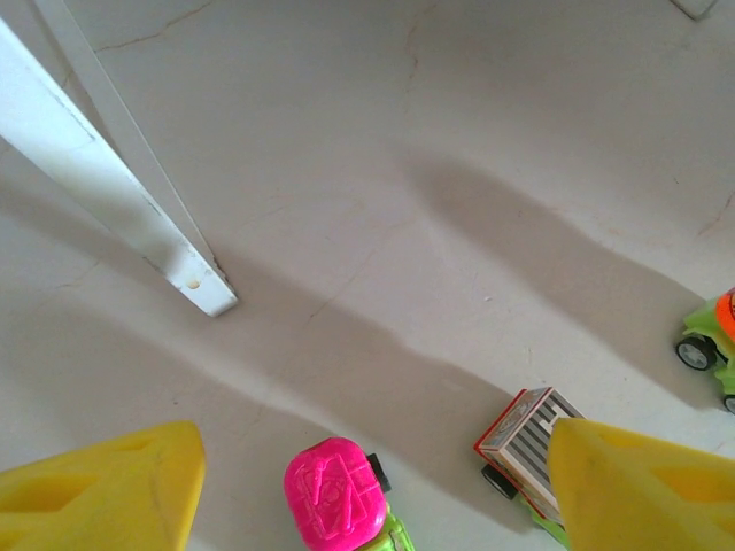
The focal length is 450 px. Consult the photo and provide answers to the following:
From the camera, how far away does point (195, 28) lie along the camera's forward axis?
0.720ft

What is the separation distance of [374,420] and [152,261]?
0.093 meters

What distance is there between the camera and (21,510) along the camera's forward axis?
0.206 feet

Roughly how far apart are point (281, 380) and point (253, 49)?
0.158 meters

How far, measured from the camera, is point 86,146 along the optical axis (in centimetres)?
7.9

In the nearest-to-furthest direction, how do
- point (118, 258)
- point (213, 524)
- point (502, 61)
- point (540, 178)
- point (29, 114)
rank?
1. point (29, 114)
2. point (213, 524)
3. point (118, 258)
4. point (540, 178)
5. point (502, 61)

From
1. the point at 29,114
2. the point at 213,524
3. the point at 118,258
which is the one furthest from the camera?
the point at 118,258

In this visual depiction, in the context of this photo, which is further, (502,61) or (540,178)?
(502,61)

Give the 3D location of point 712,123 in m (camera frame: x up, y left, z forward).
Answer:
(0.072, -0.164, 0.213)

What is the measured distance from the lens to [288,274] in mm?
179

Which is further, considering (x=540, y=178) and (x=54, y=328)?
(x=540, y=178)

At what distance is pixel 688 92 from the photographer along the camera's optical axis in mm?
219

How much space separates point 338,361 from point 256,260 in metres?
0.052

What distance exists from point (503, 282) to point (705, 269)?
0.286ft

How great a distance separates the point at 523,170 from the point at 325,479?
0.494 feet

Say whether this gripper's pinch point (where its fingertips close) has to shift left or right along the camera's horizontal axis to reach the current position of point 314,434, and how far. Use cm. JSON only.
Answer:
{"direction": "left", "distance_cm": 2.1}

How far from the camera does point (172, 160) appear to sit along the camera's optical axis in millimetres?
195

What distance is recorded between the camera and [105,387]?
0.162 metres

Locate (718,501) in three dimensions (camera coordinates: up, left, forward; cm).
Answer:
(-3.4, -5.3, 6.7)

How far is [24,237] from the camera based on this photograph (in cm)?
18.0

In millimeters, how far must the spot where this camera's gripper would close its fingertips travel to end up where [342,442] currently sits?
42

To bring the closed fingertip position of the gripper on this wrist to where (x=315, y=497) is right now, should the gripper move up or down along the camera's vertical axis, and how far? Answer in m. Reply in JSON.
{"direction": "down", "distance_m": 0.026}

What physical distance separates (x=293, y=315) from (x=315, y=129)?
0.086m

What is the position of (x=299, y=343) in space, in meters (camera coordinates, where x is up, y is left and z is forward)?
(-0.026, 0.026, 0.170)

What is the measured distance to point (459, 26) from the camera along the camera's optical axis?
227 mm

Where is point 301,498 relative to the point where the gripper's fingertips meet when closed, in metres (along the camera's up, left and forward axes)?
(-0.027, 0.020, 0.030)

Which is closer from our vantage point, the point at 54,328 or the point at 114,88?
the point at 54,328
